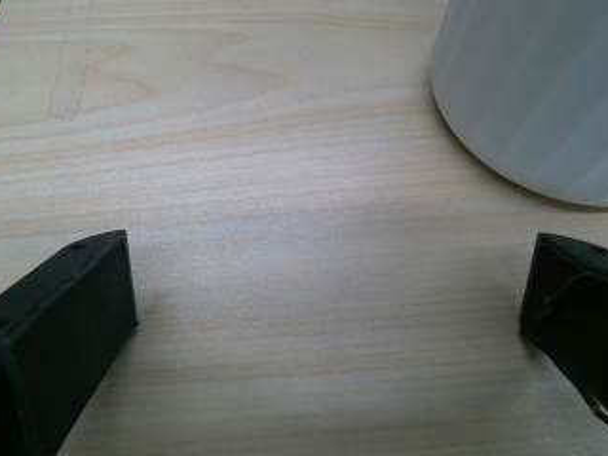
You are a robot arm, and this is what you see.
Of the two, the mug at pixel column 572, row 94 and the spot at column 464, row 132, which one is farther back?
Answer: My answer is the spot at column 464, row 132.
Estimate the camera's range to the spot at column 390, row 88. Roughly is fine.
Answer: It's about 132 mm away.
What's the camera depth reading for the spot at column 143, row 335? Roughly is fine.
Answer: That's 95 mm.
The spot at column 409, row 177 or the spot at column 534, row 363, which one's closer?
Answer: The nearer one is the spot at column 534, row 363.
Measure the straight-line distance from the spot at column 464, row 132 to the mug at pixel column 572, row 94. Roughly is fine.
Answer: Looks like 30 mm.
Please tell me the depth of the spot at column 392, row 152 as seen from the camera. Roughly is fine.
Answer: 120 mm from the camera.
Estimate depth: the spot at column 227, row 113. Roughly is fine.
Answer: Looks like 126 mm.
What's the straight distance from the spot at column 409, row 177 over to the spot at column 390, row 88? Roughly is fine.
Answer: That's roughly 34 mm.
